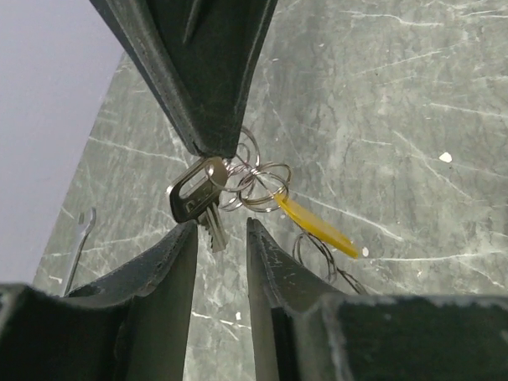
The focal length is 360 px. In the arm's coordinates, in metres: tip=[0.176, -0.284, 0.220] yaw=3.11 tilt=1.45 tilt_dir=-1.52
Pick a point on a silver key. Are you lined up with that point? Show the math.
Silver key: at (194, 198)
Where the gripper would land if lowered vertically: (221, 224)
Error right in the image: about 0.008 m, after correcting for the viewing angle (in raw pixels, the point is left of the landing spot)
Error up in the image: about -0.002 m
Image right, in the arm's axes = (cos(yaw), sin(yaw)) = (cos(3.11), sin(3.11)) = (-1.000, 0.032)
Image up, in the arm's axes = (-sin(yaw), cos(yaw)) = (-0.032, -1.000)
Move = error right * image right + error up * image up = 0.008 * (-1.000, 0.032) + (-0.002) * (-0.032, -1.000) = (-0.008, 0.002) m
New position = tip + move = (0.176, -0.284) + (-0.008, 0.002) = (0.168, -0.282) m
Distance to move = sqrt((-0.008)^2 + 0.002^2) = 0.008 m
Lined up (within 0.02 m)? 0.008 < 0.02, so yes
